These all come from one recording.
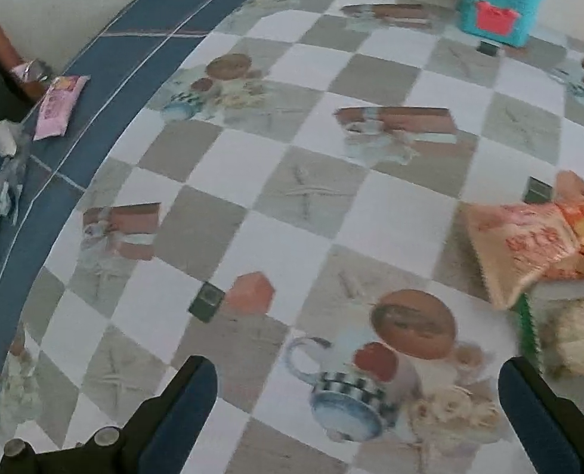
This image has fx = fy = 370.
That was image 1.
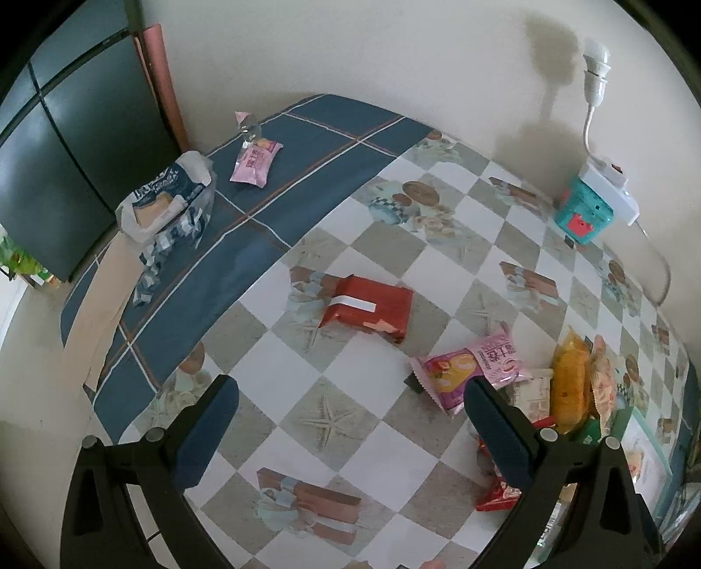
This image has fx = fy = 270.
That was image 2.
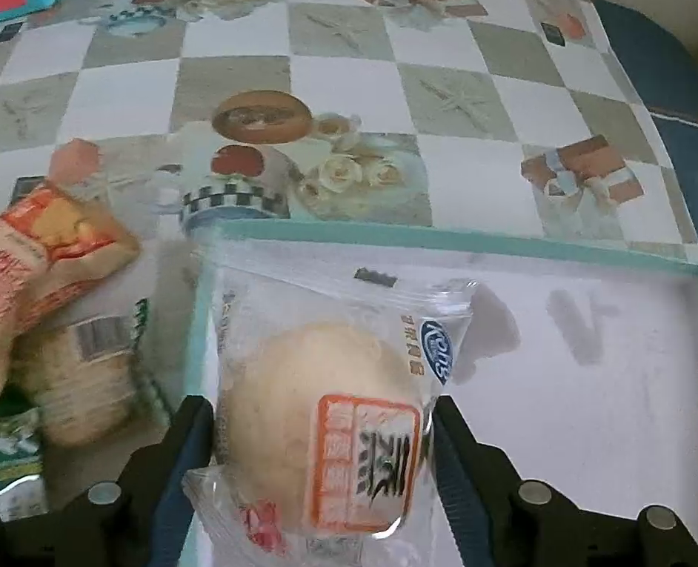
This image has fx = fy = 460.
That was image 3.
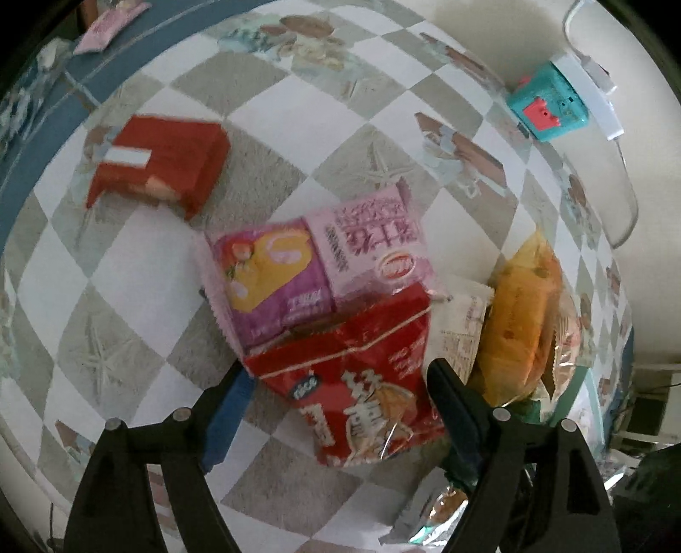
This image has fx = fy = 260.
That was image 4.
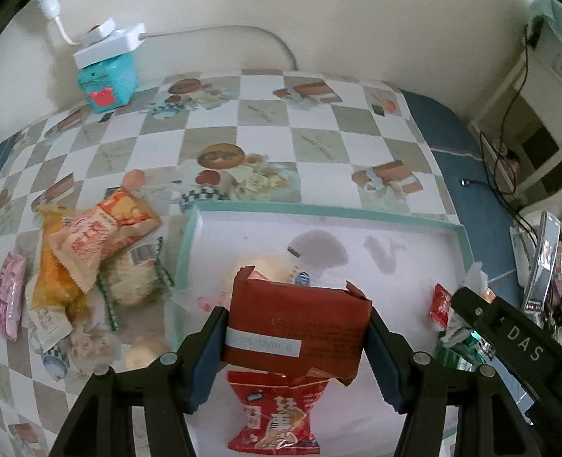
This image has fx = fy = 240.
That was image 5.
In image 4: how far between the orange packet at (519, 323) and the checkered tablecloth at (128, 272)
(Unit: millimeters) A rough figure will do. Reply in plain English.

approx 215mm

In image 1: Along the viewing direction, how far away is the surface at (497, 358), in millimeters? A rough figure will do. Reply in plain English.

I'd estimate 183mm.

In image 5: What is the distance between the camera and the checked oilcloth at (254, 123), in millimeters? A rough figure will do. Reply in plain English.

It's 288mm away.

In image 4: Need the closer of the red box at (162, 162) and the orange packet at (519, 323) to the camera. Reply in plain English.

It's the red box.

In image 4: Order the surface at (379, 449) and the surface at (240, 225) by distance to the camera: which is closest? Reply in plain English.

Looks like the surface at (379, 449).

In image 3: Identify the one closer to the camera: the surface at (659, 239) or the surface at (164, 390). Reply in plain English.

Looks like the surface at (164, 390).

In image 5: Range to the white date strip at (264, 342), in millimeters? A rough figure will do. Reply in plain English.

The depth is 94mm.

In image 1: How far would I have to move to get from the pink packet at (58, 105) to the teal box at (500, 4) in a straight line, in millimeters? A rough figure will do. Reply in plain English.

490mm or so.

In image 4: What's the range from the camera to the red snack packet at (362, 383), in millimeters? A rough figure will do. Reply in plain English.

About 93mm.

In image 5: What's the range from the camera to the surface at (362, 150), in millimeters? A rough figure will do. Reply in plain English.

Estimated at 290mm.

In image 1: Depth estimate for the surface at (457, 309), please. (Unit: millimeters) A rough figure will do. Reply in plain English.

The depth is 202mm.

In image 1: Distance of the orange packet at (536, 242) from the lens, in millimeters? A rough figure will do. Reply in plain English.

Somewhere near 170mm.

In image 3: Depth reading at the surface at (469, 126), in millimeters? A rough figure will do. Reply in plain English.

Estimated at 252mm.

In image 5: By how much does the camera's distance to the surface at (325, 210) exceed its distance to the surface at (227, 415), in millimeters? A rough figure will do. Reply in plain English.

The surface at (325, 210) is farther by 67mm.

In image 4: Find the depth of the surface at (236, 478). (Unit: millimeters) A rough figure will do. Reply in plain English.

Roughly 110mm.

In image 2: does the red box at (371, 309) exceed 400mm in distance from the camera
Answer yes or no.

no

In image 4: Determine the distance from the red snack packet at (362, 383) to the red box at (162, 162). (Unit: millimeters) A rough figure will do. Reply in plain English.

It's about 130mm.

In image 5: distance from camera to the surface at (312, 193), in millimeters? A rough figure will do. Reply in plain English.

About 250mm.

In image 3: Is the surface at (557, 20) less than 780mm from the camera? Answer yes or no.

yes

